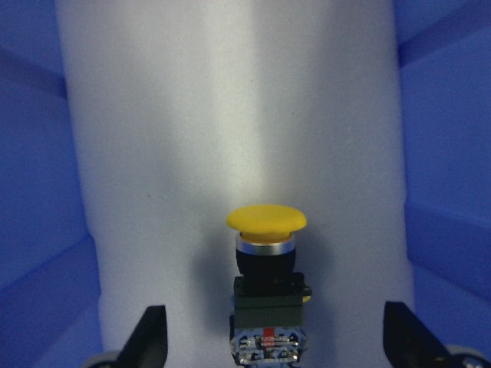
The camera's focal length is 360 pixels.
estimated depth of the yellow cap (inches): 6.7
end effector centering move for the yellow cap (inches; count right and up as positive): -0.2, 1.5
